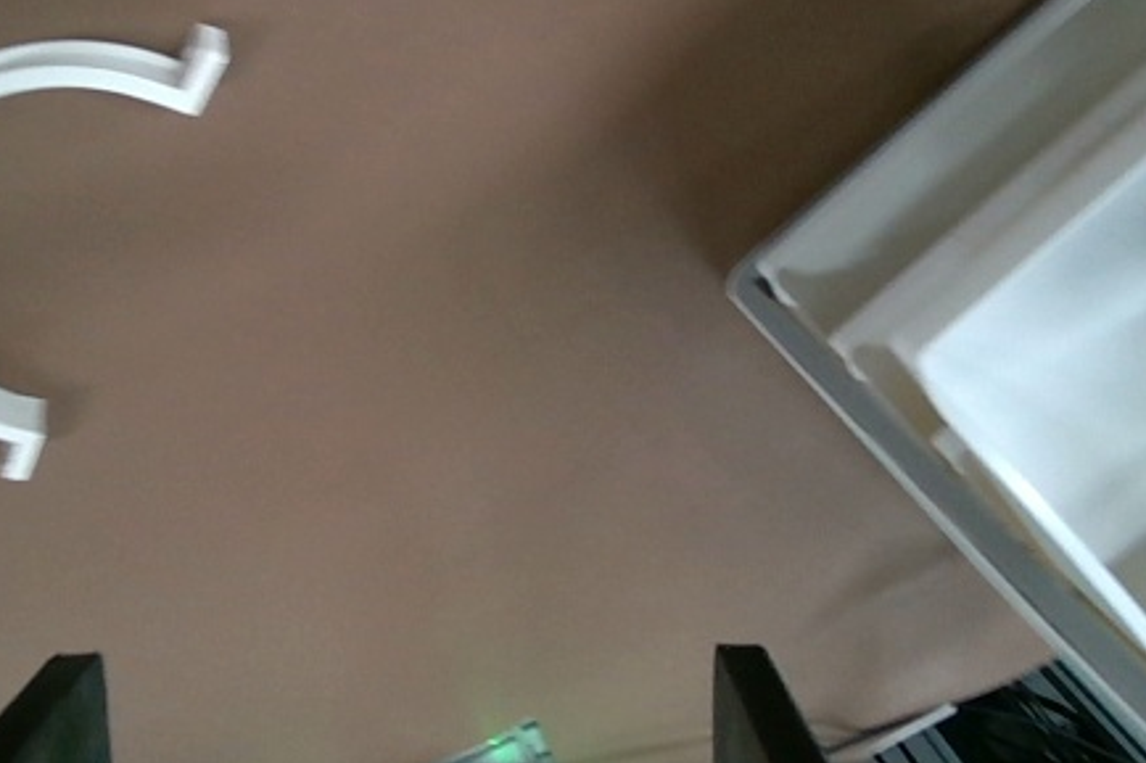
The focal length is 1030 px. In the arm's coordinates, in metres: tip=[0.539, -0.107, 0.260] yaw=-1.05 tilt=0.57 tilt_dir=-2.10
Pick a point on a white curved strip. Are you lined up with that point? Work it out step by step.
White curved strip: pixel (183, 83)
Where the gripper would land: (231, 81)
Offset right in the picture ≈ -0.017 m
Offset up in the picture ≈ 0.008 m
Picture right, in the arm's axes = (cos(yaw), sin(yaw)) = (cos(-1.05), sin(-1.05)) = (0.498, -0.867)
Picture up, in the arm's axes = (-sin(yaw), cos(yaw)) = (0.867, 0.498)
Move = offset right * picture right + offset up * picture up = -0.017 * (0.498, -0.867) + 0.008 * (0.867, 0.498) = (-0.002, 0.019) m
Goal = tip + move = (0.539, -0.107) + (-0.002, 0.019) = (0.537, -0.088) m
Distance to move = sqrt((-0.002)^2 + 0.019^2) = 0.019 m
Lined up (within 0.02 m)? 0.019 < 0.02, so yes
